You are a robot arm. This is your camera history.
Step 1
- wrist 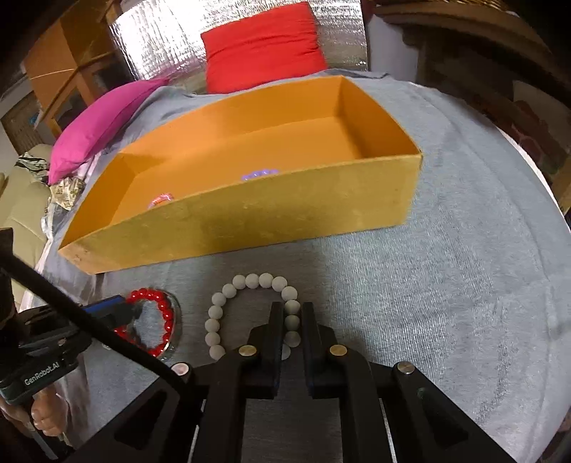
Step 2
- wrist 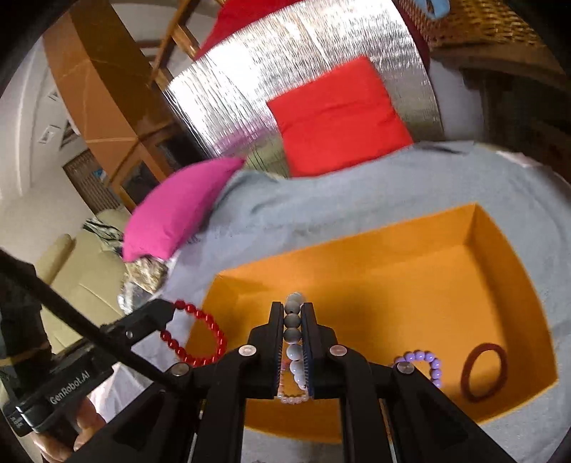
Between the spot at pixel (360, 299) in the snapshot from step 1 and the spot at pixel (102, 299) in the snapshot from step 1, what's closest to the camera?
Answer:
spot at pixel (360, 299) in the snapshot from step 1
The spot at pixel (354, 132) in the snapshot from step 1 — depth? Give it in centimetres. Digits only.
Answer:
21.1
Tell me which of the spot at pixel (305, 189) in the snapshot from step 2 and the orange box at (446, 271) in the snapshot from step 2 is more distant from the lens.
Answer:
spot at pixel (305, 189) in the snapshot from step 2
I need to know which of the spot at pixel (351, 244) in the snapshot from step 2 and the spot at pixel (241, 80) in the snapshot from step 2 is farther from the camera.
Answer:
spot at pixel (241, 80) in the snapshot from step 2
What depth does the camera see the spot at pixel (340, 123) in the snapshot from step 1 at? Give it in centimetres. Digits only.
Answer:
23.5
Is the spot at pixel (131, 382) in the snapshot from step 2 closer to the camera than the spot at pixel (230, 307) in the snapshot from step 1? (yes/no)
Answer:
no
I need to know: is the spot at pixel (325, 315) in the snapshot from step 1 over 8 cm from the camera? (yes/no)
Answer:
yes
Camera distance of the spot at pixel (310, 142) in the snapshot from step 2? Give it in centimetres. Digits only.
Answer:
61.4
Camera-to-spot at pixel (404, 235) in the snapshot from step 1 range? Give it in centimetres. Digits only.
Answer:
14.4
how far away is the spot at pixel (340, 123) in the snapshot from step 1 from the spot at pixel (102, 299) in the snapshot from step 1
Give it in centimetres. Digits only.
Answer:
35.2
